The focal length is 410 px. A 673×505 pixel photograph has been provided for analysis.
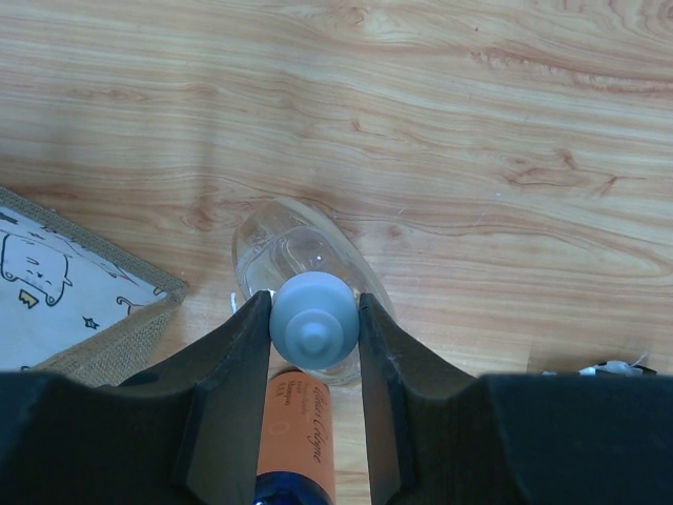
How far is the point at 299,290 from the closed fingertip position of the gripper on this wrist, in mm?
22

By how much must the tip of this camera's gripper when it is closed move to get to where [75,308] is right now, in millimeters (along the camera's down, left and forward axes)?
(11, 127, 60)

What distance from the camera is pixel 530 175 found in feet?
1.004

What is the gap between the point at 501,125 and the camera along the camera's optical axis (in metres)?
0.301

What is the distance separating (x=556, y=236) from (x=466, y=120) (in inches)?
4.46

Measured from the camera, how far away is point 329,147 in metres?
0.301

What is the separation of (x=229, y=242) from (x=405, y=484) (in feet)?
0.861

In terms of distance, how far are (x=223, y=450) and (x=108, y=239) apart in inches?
10.82

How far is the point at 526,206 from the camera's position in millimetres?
309

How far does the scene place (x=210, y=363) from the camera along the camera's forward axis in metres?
0.084

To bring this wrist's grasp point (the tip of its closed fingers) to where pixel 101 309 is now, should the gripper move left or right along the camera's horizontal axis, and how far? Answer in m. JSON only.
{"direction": "left", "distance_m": 0.125}

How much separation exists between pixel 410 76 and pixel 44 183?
28.1 centimetres

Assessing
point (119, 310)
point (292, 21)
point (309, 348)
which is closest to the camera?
point (309, 348)

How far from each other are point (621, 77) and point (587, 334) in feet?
0.644

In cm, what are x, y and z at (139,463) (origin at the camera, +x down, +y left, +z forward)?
(2.8, 2.5, 5.3)

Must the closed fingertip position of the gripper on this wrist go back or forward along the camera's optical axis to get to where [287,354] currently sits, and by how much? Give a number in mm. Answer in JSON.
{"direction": "back", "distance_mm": 19}

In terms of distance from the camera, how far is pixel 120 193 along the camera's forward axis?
0.302 metres

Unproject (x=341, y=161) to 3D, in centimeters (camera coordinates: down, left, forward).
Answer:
(-6.5, -0.6, 30.2)

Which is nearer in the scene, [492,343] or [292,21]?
[292,21]

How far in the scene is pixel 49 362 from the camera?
181 mm

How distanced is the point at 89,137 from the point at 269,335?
0.253 m

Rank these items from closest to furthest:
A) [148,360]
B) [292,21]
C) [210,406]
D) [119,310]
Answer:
[210,406], [119,310], [292,21], [148,360]

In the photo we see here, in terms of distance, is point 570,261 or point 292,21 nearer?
point 292,21

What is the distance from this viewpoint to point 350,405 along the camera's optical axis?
32.8 centimetres

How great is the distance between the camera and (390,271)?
31.4 cm

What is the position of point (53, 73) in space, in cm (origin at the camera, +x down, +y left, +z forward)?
(-12.7, 20.1, 29.0)

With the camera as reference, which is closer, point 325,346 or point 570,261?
point 325,346
